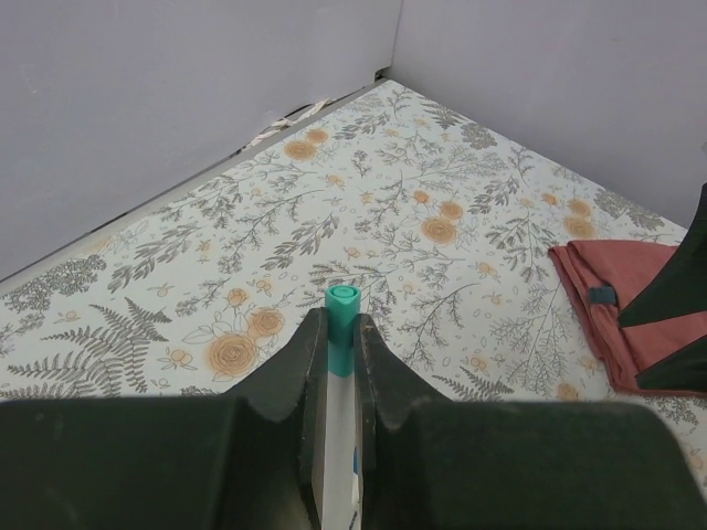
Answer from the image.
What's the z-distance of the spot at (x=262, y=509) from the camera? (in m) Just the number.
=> 0.05
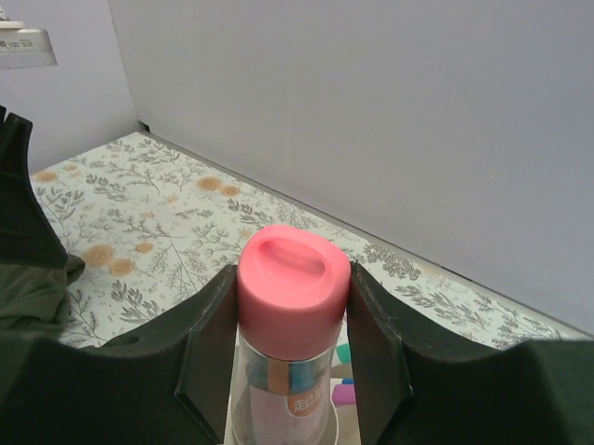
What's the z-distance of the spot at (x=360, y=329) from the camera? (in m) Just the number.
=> 0.11
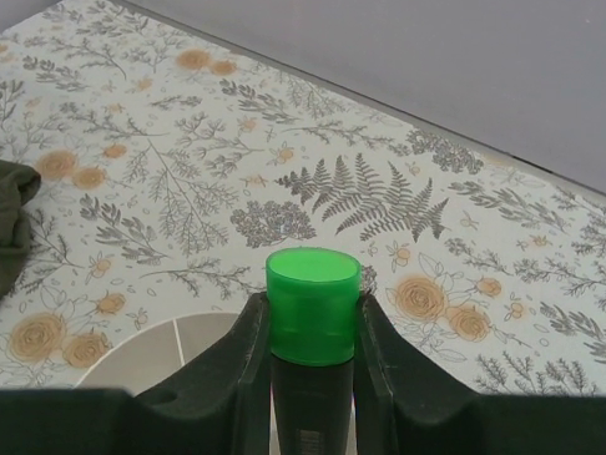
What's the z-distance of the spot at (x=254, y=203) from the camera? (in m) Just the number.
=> 0.44
